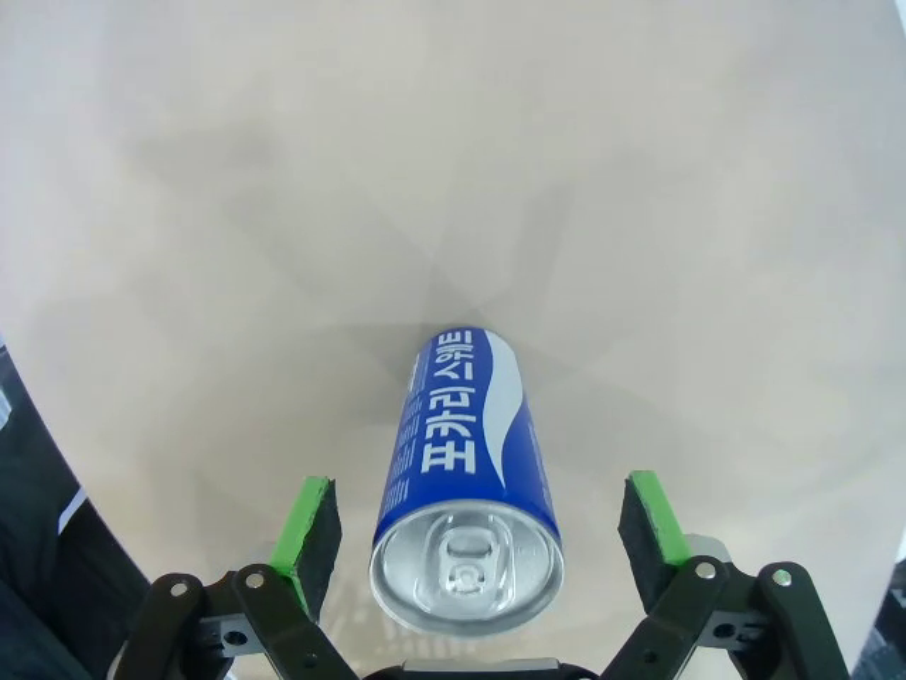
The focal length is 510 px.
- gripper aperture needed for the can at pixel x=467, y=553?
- ~4.5 centimetres.
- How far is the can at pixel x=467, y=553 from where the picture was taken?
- ~12.6 centimetres.
